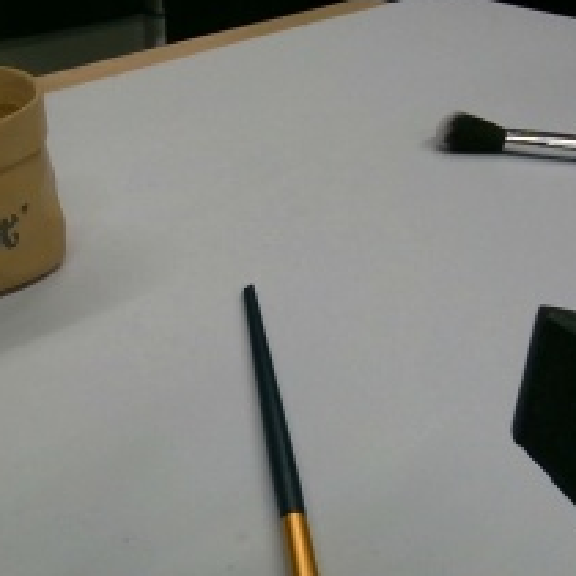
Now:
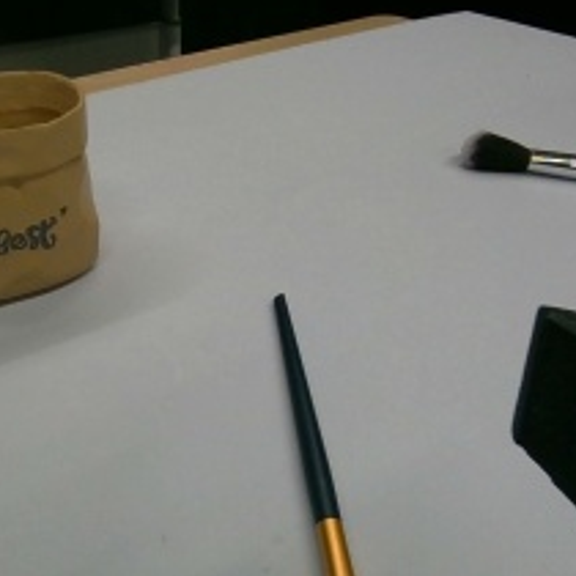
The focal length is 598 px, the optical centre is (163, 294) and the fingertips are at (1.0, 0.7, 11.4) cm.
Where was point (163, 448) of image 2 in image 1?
[129, 446]
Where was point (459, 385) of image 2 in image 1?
[432, 372]
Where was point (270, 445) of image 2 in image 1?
[236, 440]
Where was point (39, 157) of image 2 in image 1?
out of view
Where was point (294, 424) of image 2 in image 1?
[262, 418]
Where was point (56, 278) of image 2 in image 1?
[22, 277]
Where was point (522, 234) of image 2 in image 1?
[497, 216]
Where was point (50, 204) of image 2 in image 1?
[10, 202]
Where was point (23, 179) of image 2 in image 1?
out of view
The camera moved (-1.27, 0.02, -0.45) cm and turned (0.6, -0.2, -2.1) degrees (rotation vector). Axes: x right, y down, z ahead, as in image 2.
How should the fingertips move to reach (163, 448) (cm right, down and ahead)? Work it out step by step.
In image 1: (129, 446)
Lens distortion: small
With the camera's turn undone = (129, 446) rotated by (-0.6, 0.2, 2.1) degrees = (125, 451)
Disparity in x = 125 - 163 = -38 px
Pixels from centre = 125 - 163 = -38 px
Depth = (focal length × move right - pixels from centre × move ahead) / disparity = (598 × (-1.27) - (-38) × (-0.45)) / (-38) = (-759.46 - 17.1) / (-38) = -776.56 / (-38) = 20.4 cm
Right of the camera = (x - centre x) × depth / focal length = (163 - 163) × 20.4 / 598 = 0.0 cm
Down from the camera = (y - centre y) × depth / focal length = (448 - 294) × 20.4 / 598 = 5.3 cm
From the fingertips = (right, down, depth) - fingertips = (0.0, 5.3, 20.4) - (1.0, 0.7, 11.4) = (-1.0, 4.6, 9.0) cm
Between the fingers? no
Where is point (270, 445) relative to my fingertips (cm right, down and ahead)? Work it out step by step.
In image 1: (236, 440)
Lens distortion: small
With the camera's turn undone = (236, 440) rotated by (-0.6, 0.2, 2.1) degrees = (233, 449)
Disparity in x = 233 - 270 = -37 px
Pixels from centre = 233 - 163 = 70 px
Depth = (focal length × move right - pixels from centre × move ahead) / disparity = (598 × (-1.27) - 70 × (-0.45)) / (-37) = (-759.46 - (-31.5)) / (-37) = -727.96 / (-37) = 19.7 cm
Right of the camera = (x - centre x) × depth / focal length = (270 - 163) × 19.7 / 598 = 3.5 cm
Down from the camera = (y - centre y) × depth / focal length = (445 - 294) × 19.7 / 598 = 5.0 cm
From the fingertips = (right, down, depth) - fingertips = (3.5, 5.0, 19.7) - (1.0, 0.7, 11.4) = (2.5, 4.3, 8.3) cm
Between the fingers? no
